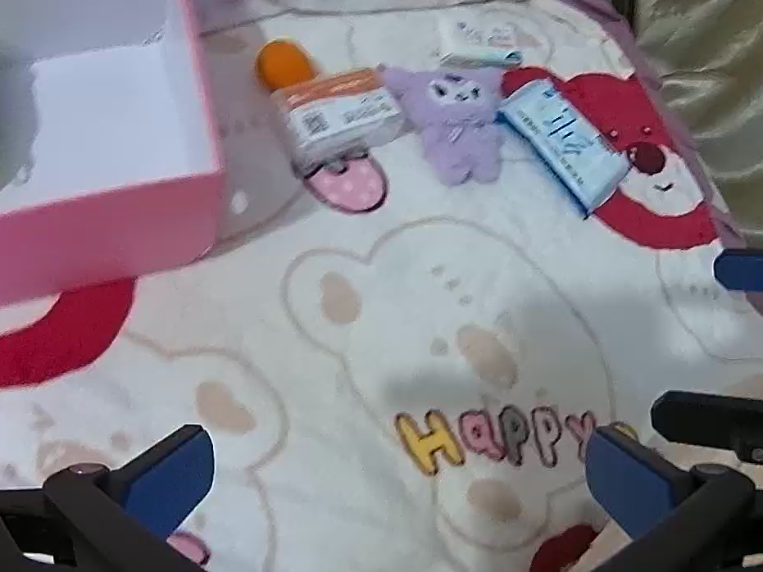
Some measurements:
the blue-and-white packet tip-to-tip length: 122 millimeters
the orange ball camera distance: 433 millimeters
